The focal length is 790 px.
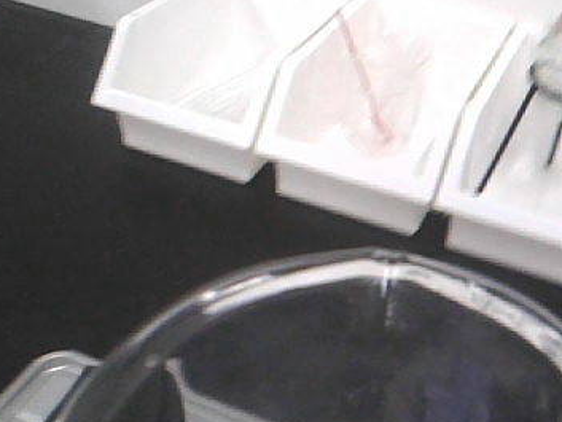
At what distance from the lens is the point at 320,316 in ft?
0.370

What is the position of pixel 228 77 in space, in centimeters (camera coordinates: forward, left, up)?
(83.4, 5.4, 14.0)

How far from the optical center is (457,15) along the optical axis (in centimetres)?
74.3

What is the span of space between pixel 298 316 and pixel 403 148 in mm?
650

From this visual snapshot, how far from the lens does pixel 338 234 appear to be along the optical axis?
650 millimetres

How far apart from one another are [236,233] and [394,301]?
1.766 ft

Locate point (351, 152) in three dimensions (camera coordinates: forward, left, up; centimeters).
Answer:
(75.4, -6.8, 5.7)

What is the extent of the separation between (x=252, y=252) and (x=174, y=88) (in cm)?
22.6

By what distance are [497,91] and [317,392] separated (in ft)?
1.858

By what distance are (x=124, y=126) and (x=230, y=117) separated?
104mm

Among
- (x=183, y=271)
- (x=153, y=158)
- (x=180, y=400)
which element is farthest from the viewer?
(x=153, y=158)

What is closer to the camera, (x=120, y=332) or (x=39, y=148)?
(x=120, y=332)

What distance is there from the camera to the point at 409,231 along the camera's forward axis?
2.135ft

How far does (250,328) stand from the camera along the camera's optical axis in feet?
0.363

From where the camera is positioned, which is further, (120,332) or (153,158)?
(153,158)

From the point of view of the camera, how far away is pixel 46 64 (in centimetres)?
86.7

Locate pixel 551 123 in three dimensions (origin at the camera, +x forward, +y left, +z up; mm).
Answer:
(690, -244, 79)

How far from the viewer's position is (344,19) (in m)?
0.717

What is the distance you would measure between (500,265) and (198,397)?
1.801 feet

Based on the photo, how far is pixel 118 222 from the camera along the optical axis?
0.657m

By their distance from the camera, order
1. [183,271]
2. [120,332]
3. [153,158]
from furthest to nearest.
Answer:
1. [153,158]
2. [183,271]
3. [120,332]

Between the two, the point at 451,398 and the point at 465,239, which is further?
the point at 465,239

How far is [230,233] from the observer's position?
647 mm
